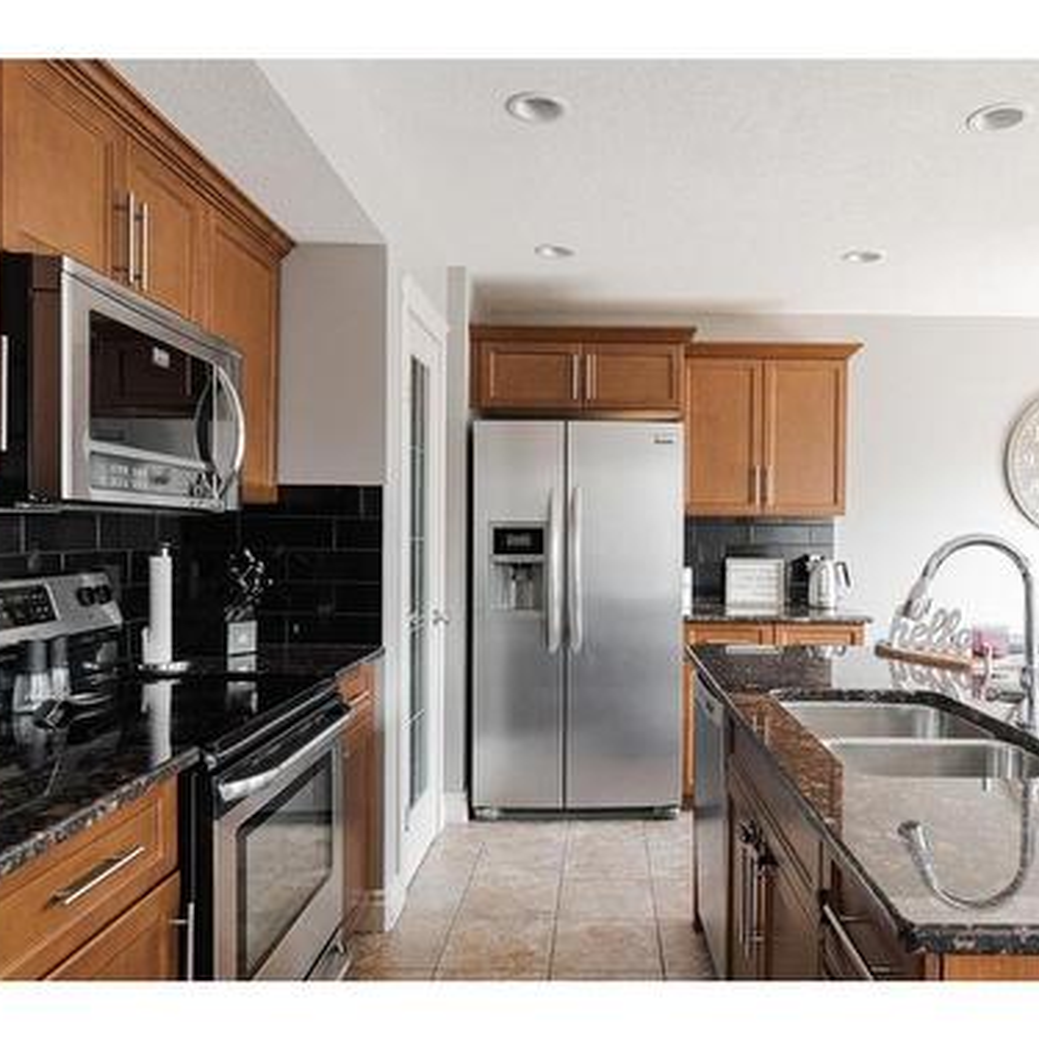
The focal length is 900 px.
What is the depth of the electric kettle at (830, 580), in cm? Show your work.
Endpoints: (830, 557), (830, 611)
True size ≈ 27.1 cm
Size in the image = 611 − 557 = 54 px
Distance from the camera = focal length × true size ÷ size in the image = 900 × 27.1 ÷ 54 = 451.7 cm
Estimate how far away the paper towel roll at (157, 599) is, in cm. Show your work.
Endpoints: (159, 546), (159, 669)
True size ≈ 33.4 cm
Size in the image = 669 − 546 = 123 px
Distance from the camera = focal length × true size ÷ size in the image = 900 × 33.4 ÷ 123 = 244.4 cm
